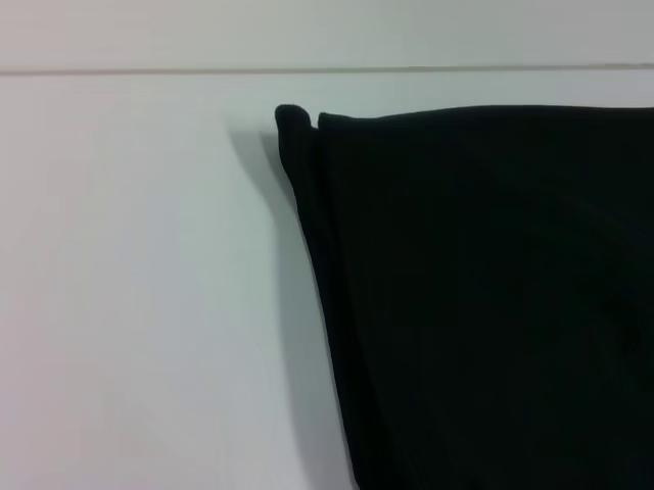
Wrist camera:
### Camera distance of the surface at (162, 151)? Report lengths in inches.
Roughly 10.6 in.

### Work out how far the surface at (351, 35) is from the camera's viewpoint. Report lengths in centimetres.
Roughly 35.0 cm.

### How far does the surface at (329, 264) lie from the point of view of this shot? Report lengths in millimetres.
Roughly 252 mm.

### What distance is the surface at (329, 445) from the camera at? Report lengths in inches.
Roughly 8.4 in.

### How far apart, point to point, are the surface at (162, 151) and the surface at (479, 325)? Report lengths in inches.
Roughly 6.0 in.

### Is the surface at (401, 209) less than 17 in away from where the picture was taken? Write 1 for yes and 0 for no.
1

